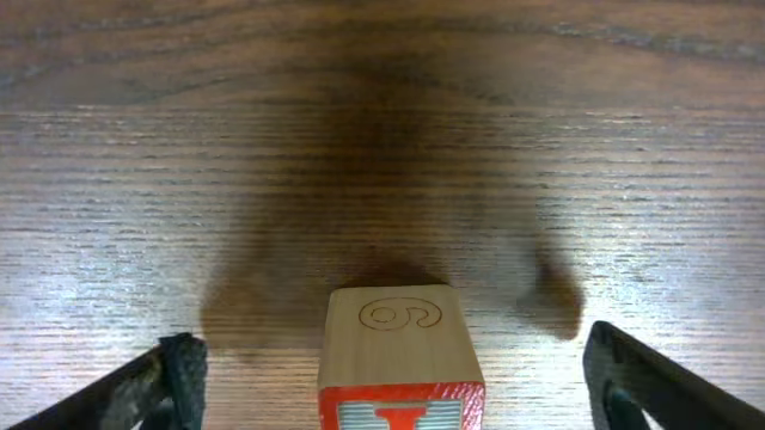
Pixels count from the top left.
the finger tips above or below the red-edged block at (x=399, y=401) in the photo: above
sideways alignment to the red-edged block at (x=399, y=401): right: 0.4 cm
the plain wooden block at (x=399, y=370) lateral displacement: right: 0.4 cm
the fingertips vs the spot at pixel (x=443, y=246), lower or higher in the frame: lower
